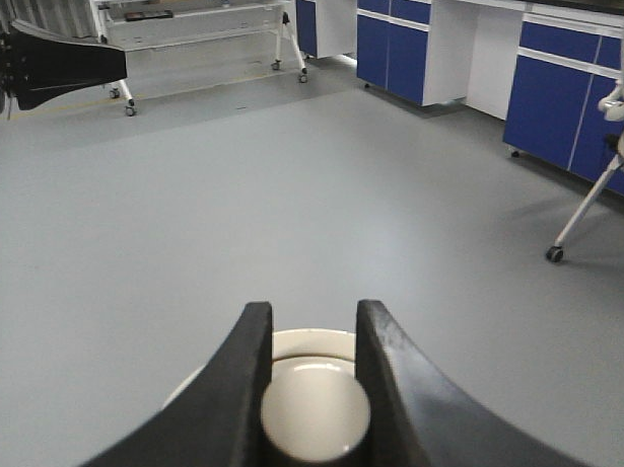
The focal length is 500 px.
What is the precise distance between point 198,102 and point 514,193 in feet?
7.299

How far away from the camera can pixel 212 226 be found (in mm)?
2104

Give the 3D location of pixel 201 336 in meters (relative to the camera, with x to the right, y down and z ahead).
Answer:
(-0.339, 0.317, 1.558)

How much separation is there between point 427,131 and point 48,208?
6.610ft

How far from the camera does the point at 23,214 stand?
2.253 metres

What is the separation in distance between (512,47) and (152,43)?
2.307 meters

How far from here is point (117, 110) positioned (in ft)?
11.207

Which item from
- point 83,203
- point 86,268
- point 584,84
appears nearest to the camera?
point 86,268

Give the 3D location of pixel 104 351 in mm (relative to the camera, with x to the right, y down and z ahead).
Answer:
(-621, 351, 1525)

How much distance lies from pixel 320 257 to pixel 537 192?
110.4 cm

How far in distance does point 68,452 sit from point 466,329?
111.9 cm

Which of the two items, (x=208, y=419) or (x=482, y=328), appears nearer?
(x=208, y=419)

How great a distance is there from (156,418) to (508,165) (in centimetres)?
267.9

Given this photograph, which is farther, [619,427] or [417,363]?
[619,427]

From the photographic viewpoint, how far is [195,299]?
1707 millimetres

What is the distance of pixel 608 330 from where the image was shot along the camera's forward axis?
151.9cm

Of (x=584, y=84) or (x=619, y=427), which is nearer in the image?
(x=619, y=427)

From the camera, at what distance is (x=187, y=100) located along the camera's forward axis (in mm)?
3553

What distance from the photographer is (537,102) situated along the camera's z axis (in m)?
2.326

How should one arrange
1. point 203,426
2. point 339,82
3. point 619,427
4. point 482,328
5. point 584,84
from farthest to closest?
point 339,82
point 584,84
point 482,328
point 619,427
point 203,426

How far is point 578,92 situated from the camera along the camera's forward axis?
212.6 centimetres

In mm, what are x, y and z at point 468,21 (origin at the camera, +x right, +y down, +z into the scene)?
(892, -1213, 2845)

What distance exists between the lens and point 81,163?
2.693 m
